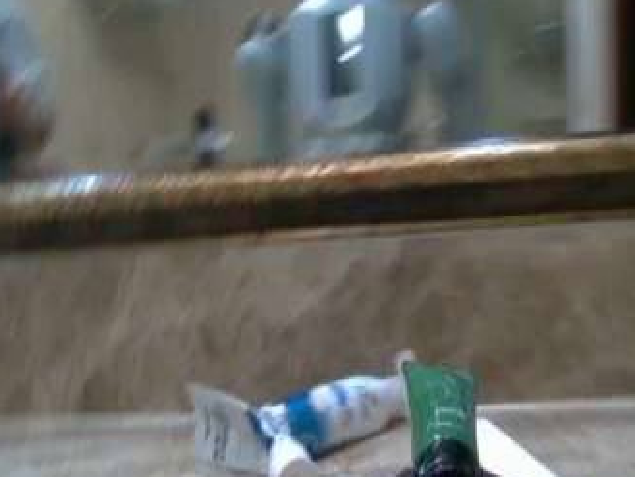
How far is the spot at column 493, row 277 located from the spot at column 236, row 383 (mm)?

256 millimetres

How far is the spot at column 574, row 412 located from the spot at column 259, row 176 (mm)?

320 millimetres

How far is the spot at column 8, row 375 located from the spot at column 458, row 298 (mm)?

456 millimetres

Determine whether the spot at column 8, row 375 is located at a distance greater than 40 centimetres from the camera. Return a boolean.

true

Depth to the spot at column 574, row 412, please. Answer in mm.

513 millimetres

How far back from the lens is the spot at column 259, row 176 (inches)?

23.0 inches

